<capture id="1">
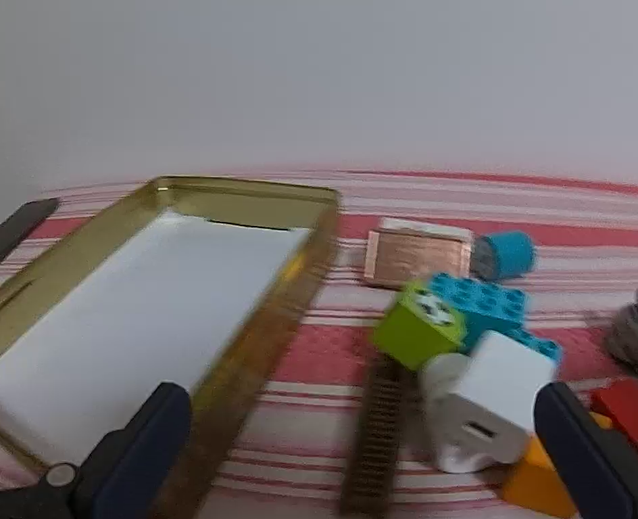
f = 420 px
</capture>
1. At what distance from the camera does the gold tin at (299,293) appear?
242 millimetres
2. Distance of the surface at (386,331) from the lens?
203 millimetres
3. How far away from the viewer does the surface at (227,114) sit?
526 millimetres
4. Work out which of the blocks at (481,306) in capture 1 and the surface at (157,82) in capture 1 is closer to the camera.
The blocks at (481,306) in capture 1
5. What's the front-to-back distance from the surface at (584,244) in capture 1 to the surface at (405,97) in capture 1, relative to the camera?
143 millimetres
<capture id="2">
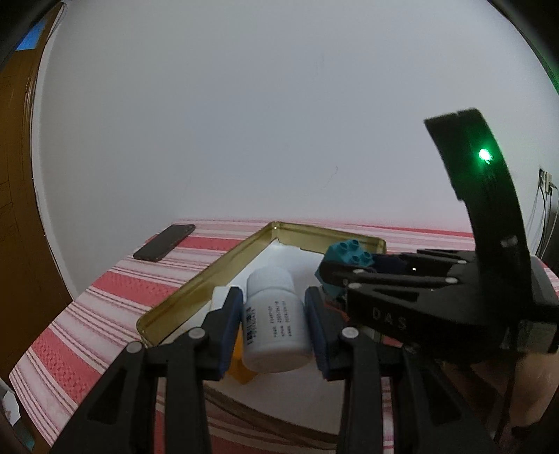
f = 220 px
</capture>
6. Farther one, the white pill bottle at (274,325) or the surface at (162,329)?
The surface at (162,329)
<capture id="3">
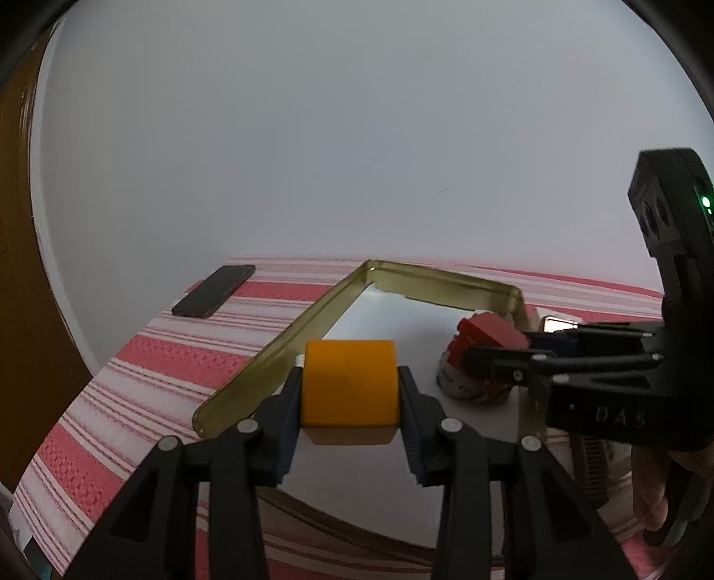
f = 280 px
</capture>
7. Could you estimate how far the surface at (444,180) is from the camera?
442 millimetres
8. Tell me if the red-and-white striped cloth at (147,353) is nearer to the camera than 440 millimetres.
Yes
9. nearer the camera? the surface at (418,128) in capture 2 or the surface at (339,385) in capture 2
The surface at (339,385) in capture 2
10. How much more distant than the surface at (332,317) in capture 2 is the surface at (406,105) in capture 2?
253 millimetres
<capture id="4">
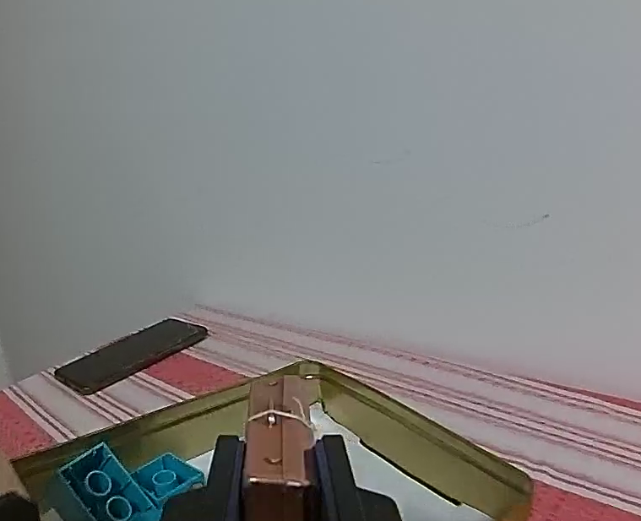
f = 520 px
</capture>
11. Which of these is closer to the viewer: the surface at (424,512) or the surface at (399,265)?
The surface at (424,512)
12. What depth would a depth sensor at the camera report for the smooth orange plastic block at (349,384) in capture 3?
97 millimetres
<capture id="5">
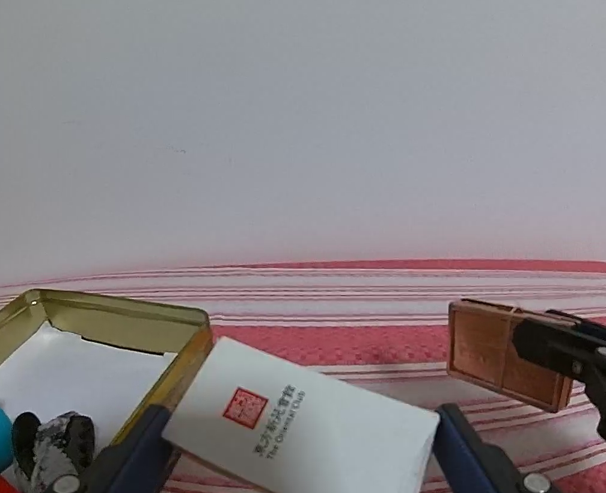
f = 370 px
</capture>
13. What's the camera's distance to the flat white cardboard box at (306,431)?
95 millimetres
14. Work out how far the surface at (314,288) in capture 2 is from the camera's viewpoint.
113 millimetres
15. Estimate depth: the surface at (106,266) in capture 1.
311 millimetres
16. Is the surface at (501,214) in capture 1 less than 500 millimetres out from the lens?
Yes
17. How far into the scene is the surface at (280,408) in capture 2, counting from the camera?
125 millimetres
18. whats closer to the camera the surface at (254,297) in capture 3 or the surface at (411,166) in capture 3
The surface at (254,297) in capture 3
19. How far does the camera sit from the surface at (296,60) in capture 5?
354 millimetres
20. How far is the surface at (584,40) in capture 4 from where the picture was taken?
320 millimetres
